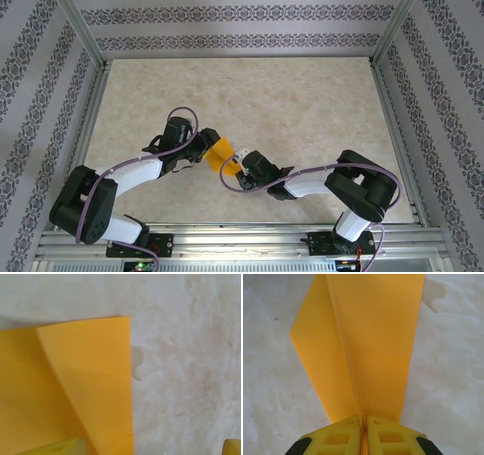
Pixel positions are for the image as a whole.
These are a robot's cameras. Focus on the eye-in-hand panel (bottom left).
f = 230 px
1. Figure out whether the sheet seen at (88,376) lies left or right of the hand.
Looks like left.
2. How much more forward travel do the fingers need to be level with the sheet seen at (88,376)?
I'd say 0.07 m.
